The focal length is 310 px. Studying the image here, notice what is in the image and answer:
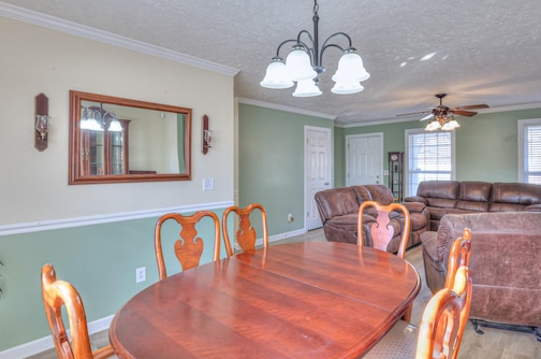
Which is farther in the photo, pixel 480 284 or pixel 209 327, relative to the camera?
pixel 480 284

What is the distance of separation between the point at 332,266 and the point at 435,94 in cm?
391

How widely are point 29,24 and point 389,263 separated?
2889mm

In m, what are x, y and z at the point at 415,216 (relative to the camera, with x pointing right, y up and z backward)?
(2.31, -0.58, -4.83)

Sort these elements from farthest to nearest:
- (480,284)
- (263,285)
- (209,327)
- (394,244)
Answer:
(394,244)
(480,284)
(263,285)
(209,327)

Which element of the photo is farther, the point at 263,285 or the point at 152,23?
the point at 152,23

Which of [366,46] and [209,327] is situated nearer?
[209,327]

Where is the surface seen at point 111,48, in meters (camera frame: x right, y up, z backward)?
(-1.32, 1.09, -2.60)

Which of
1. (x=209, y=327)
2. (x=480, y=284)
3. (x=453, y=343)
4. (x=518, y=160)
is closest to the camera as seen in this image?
(x=453, y=343)

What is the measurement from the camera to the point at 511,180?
17.8ft

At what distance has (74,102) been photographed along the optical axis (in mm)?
2412

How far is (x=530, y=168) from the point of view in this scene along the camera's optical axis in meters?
5.19

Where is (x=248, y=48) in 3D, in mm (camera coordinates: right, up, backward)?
(-196, 1198, -2793)

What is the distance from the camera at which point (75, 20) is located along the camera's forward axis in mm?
2305

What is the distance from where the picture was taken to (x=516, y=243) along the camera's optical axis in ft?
6.68

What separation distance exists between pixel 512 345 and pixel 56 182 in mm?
3555

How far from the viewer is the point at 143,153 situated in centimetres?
280

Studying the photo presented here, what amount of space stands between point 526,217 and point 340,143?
598 cm

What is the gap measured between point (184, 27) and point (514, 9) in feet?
7.83

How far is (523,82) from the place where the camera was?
148 inches

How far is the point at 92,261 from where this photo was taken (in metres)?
2.58

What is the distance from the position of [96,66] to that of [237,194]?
2.61 m

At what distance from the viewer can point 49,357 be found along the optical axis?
2.30 meters
